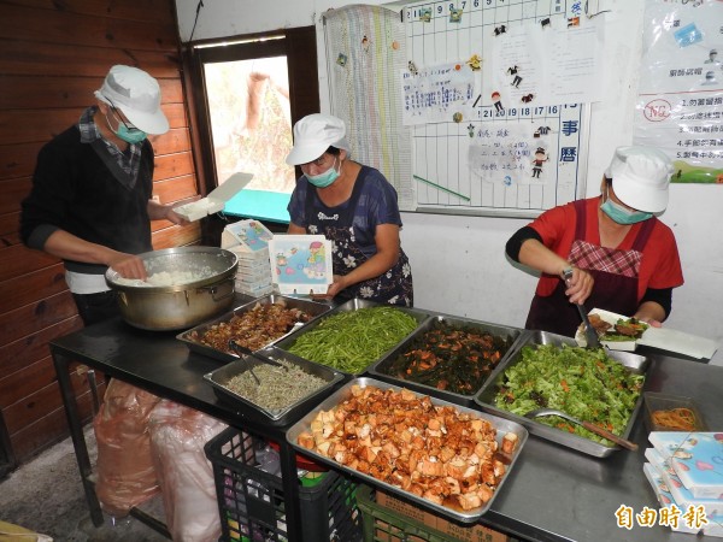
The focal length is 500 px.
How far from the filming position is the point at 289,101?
4133 mm

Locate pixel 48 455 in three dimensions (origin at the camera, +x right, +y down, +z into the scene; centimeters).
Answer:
(-229, 136, 364)

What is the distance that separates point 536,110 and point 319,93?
1705mm

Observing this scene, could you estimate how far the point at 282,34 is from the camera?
3939mm

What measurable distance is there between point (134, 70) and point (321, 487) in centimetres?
233

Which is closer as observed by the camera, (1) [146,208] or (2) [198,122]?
(1) [146,208]

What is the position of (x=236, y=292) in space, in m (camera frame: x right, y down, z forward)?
(-0.77, 0.13, 3.05)

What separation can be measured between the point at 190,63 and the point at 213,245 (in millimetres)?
1665

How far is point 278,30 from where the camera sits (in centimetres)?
392

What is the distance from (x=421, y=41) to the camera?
3.38 meters

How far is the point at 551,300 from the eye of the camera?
2729 mm

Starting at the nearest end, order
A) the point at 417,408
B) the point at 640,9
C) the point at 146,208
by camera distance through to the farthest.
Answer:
1. the point at 417,408
2. the point at 640,9
3. the point at 146,208

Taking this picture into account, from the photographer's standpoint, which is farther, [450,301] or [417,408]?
[450,301]

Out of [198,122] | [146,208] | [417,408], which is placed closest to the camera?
[417,408]

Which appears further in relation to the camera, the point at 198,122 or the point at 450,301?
the point at 198,122

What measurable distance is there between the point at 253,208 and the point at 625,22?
322 centimetres

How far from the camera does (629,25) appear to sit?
2.73 meters

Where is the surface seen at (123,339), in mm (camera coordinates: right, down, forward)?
(-1217, 348, 2541)

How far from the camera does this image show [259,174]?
181 inches

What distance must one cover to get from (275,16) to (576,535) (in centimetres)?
395

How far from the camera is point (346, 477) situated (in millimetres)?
2104

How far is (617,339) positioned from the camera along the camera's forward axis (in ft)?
6.92

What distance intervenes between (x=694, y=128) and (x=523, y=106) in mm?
935
